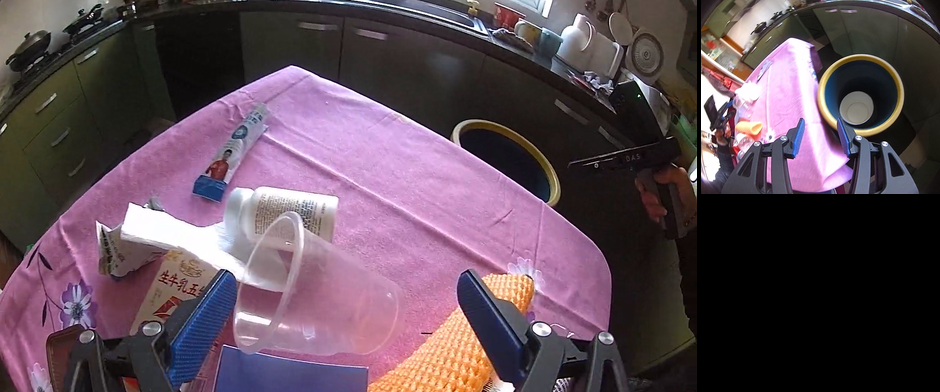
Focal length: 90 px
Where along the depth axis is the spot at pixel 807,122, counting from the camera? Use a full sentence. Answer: The spot at pixel 807,122 is at a depth of 21.1 cm.
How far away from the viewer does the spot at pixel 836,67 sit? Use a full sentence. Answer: Relative to the camera, the spot at pixel 836,67 sits at a depth of 30.9 cm.
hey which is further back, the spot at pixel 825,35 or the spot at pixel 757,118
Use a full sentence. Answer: Comparing the spot at pixel 825,35 with the spot at pixel 757,118, the object at greater depth is the spot at pixel 825,35.
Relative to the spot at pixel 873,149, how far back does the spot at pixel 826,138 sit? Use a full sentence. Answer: Measured from the camera, the spot at pixel 826,138 sits behind the spot at pixel 873,149 by 14.4 cm.
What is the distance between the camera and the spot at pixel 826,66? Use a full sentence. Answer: In this image, the depth of the spot at pixel 826,66 is roughly 115.6 cm.
